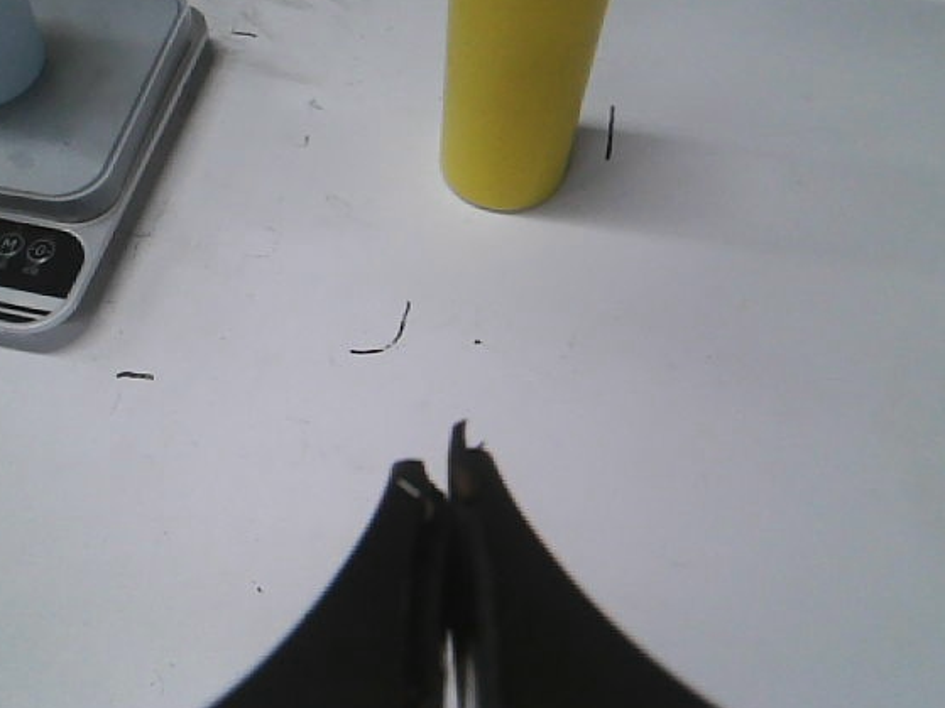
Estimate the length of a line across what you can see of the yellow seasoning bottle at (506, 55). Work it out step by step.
Actual size ~ 6.0 cm
Opposite edges: (446, 52), (593, 60)
Size in the image = sqrt((593 - 446)**2 + (60 - 52)**2) = 147 px
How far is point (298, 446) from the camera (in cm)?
34.7
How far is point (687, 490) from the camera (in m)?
0.341
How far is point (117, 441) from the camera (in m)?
0.346
